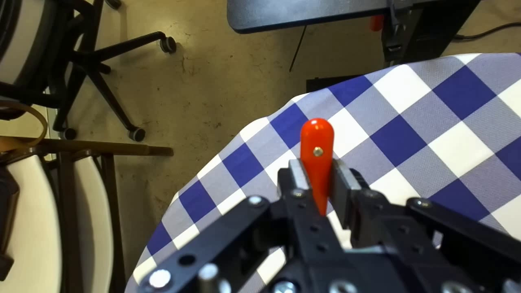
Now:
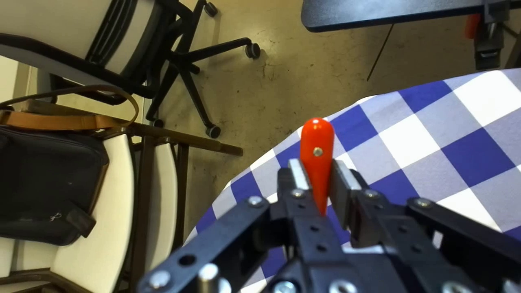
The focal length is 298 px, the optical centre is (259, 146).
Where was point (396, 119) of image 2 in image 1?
[330, 114]
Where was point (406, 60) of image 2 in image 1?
[318, 47]
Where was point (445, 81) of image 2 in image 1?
[365, 76]
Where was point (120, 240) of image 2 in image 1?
[51, 274]
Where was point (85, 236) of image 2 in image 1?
[2, 279]
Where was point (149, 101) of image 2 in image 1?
[55, 110]
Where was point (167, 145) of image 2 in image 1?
[88, 158]
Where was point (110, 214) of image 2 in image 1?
[31, 247]
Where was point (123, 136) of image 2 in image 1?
[34, 157]
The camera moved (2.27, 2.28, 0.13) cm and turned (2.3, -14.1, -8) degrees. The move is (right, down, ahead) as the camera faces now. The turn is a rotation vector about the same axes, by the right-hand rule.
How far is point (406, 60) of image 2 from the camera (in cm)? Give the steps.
Match in image 1: (318, 47)
Lens distortion: small
With the camera's turn undone = (318, 47) rotated by (-2.3, 14.1, 8) degrees = (412, 67)
Parallax in y = 67 - 60 = 7 px, too small to triangulate
Estimated depth ~ 106.9 cm
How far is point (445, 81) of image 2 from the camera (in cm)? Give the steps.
Match in image 1: (365, 76)
Lens distortion: small
With the camera's turn undone = (365, 76) rotated by (-2.3, 14.1, 8) degrees = (466, 103)
Parallax in y = 103 - 81 = 22 px
Pixels from centre = 103 - 146 = -43 px
Depth = (focal length * move down - pixels from centre * move ahead) / parallax = (298 * 2.28 - (-43) * 0.13) / 22 = (679.44 - (-5.59)) / 22 = 685.03 / 22 = 31.1 cm
